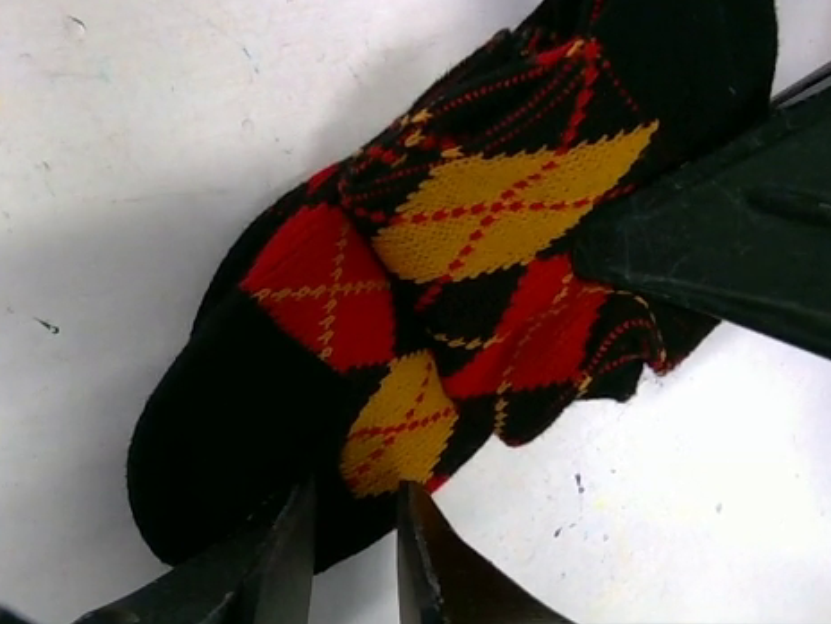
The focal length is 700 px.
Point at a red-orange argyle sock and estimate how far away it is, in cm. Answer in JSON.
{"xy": [403, 314], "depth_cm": 14.3}
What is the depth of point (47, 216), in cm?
12.4
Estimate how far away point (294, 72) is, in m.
0.147
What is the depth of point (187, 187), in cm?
13.7
